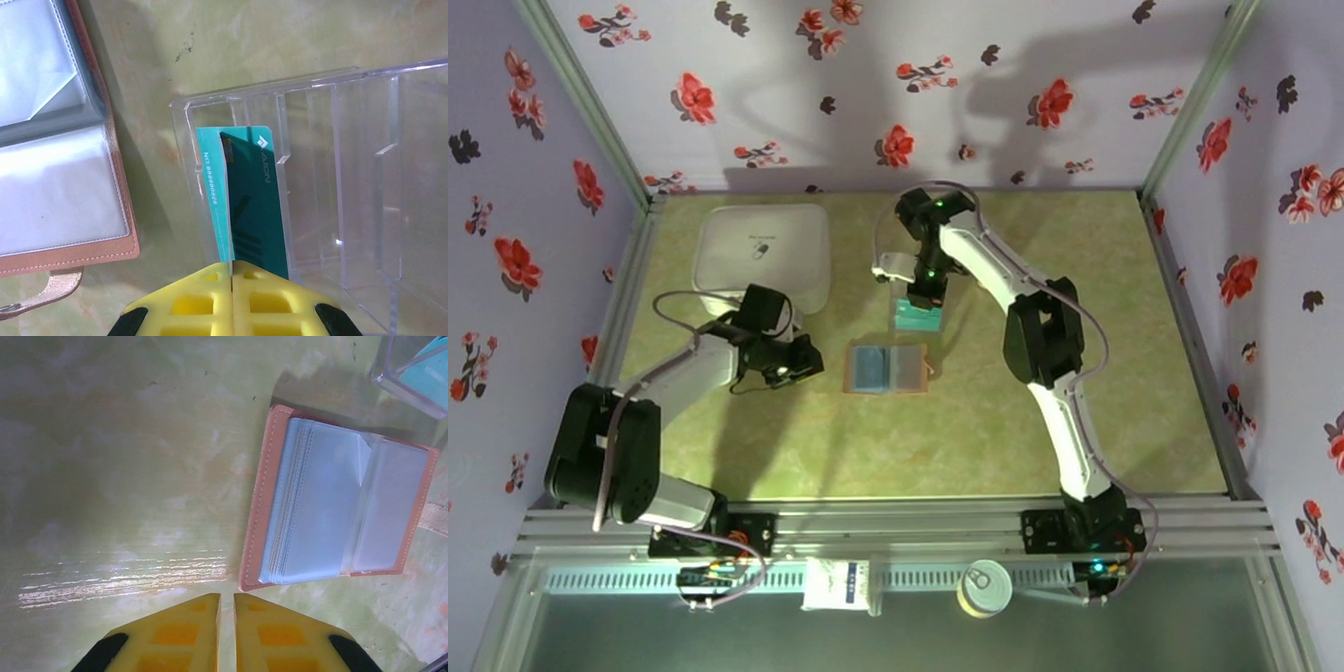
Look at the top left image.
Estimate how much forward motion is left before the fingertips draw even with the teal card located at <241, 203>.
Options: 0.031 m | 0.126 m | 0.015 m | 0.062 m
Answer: 0.031 m
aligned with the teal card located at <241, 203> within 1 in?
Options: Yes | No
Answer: Yes
